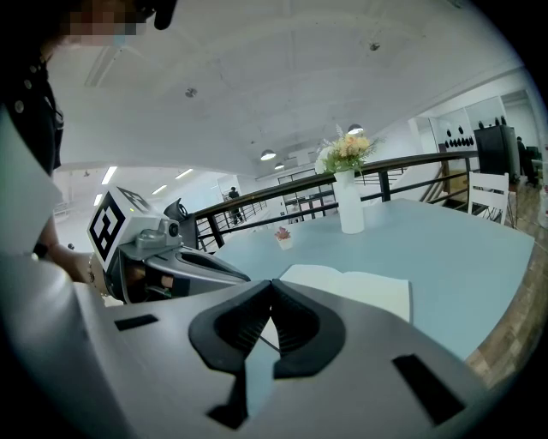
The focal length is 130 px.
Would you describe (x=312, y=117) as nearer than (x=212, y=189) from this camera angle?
Yes

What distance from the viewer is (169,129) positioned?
1.896m

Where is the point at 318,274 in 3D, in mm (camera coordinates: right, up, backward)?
(109, -143, -292)

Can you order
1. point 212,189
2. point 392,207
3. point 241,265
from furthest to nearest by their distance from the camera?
point 212,189, point 392,207, point 241,265

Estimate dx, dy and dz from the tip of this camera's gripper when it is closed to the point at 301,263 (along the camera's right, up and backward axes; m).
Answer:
(0.090, -0.090, -0.268)

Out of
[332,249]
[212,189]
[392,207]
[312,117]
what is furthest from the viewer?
[212,189]

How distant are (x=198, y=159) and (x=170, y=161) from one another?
85.6cm

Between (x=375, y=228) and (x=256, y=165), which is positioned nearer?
(x=375, y=228)

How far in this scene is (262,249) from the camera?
1.801ft

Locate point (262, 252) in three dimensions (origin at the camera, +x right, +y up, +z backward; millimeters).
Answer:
(-50, -150, -524)

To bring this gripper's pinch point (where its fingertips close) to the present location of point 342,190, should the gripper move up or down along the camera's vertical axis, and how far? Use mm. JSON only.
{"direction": "up", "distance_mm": 149}

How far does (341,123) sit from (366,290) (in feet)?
18.365

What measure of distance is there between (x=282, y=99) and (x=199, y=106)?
2.136 m

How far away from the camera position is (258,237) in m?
0.738

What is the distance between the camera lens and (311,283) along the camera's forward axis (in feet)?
0.894

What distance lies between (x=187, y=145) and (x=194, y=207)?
135.06 inches

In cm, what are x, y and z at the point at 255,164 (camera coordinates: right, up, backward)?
(-87.7, 241.9, -570.1)

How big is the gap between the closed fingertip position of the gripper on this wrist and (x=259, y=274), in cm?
30.1

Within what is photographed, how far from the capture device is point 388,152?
335.7cm

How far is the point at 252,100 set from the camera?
8.634ft

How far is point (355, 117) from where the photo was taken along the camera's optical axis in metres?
3.510

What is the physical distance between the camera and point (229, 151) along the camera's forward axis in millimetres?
4091

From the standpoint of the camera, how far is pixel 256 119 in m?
3.348

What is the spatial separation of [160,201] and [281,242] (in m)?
7.250

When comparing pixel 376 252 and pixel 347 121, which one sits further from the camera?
pixel 347 121

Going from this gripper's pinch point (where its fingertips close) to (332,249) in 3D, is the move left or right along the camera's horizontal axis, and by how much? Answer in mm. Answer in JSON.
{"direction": "right", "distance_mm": 198}

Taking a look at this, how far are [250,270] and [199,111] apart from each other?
368.6cm
